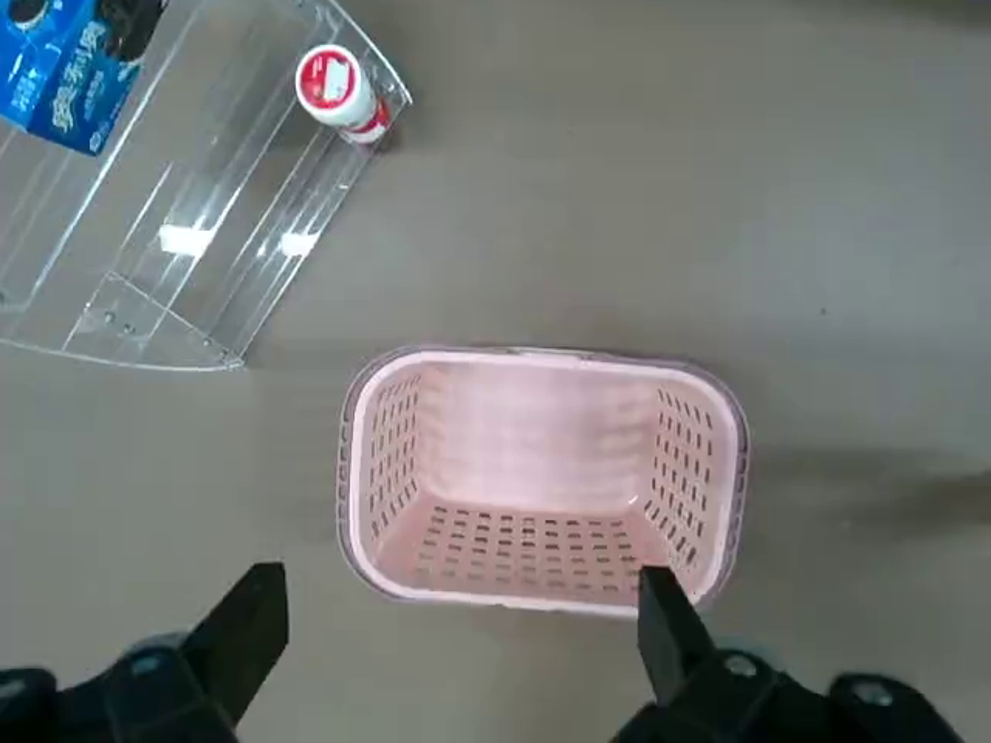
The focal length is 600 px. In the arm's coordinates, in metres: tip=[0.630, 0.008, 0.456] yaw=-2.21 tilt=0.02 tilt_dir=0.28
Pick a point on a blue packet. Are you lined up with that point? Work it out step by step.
Blue packet: at (70, 85)
Going straight down, the gripper lands at: (504, 379)
Offset right in the picture ≈ -0.248 m
Offset up in the picture ≈ 0.202 m
Picture right, in the arm's axes = (cos(yaw), sin(yaw)) = (cos(-2.21), sin(-2.21)) = (-0.597, -0.803)
Picture up, in the arm's axes = (-sin(yaw), cos(yaw)) = (0.803, -0.597)
Move = offset right × picture right + offset up × picture up = -0.248 × (-0.597, -0.803) + 0.202 × (0.803, -0.597) = (0.310, 0.079) m
Goal = tip + move = (0.630, 0.008) + (0.310, 0.079) = (0.940, 0.087) m
Length of the move = √(0.310² + 0.079²) = 0.320 m
Lined up (within 0.02 m)? 0.320 ≥ 0.02, so no
